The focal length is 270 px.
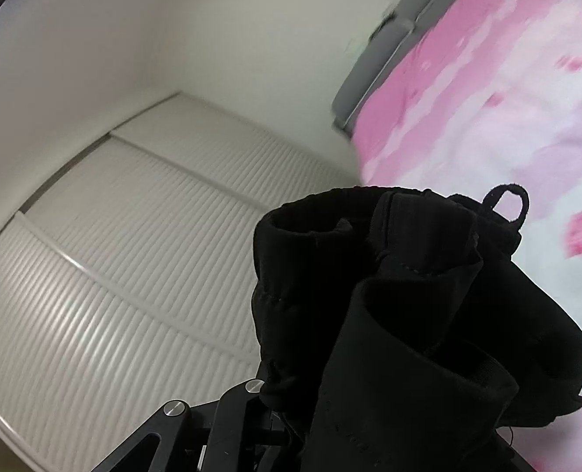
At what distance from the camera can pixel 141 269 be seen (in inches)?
44.76

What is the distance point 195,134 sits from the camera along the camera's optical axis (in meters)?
1.909

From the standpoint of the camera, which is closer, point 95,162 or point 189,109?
point 95,162

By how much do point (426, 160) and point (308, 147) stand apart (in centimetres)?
173.5

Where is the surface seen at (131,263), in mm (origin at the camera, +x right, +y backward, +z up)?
(-768, -1131, -115)

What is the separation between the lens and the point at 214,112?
2.200 metres

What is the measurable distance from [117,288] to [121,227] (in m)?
0.351

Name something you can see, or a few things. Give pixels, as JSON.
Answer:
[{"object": "pants", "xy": [418, 333]}]

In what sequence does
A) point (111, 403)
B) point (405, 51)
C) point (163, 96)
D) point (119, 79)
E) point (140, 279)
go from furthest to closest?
point (163, 96)
point (119, 79)
point (405, 51)
point (140, 279)
point (111, 403)

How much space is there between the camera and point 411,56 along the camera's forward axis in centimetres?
107.3

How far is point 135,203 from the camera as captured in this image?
1.336m

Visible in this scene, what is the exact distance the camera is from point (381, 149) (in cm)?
117.1

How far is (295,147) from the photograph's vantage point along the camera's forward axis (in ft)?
7.726

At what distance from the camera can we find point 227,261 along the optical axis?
4.529 feet

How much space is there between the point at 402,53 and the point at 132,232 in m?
1.840

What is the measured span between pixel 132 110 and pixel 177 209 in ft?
3.743

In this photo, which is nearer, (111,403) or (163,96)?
(111,403)

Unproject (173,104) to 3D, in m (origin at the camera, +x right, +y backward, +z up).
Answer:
(-1.065, -2.062, 1.203)
